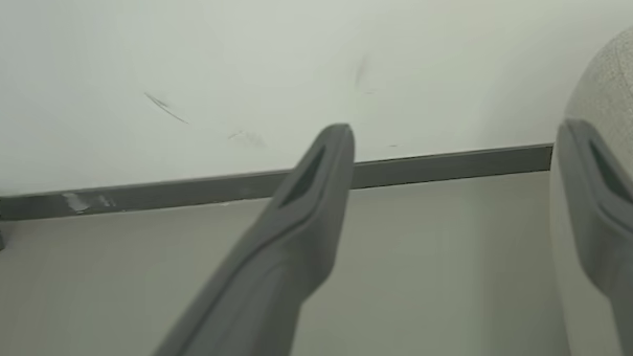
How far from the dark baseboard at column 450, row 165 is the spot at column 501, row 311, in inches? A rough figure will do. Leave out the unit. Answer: 8
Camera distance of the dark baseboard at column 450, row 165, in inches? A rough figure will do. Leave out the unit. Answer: 27
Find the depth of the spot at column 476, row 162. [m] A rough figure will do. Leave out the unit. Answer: 0.67
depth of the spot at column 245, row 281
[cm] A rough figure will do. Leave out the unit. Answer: 8
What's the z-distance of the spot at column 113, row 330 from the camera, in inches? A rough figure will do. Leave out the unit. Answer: 27
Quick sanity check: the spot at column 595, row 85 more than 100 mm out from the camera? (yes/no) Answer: yes
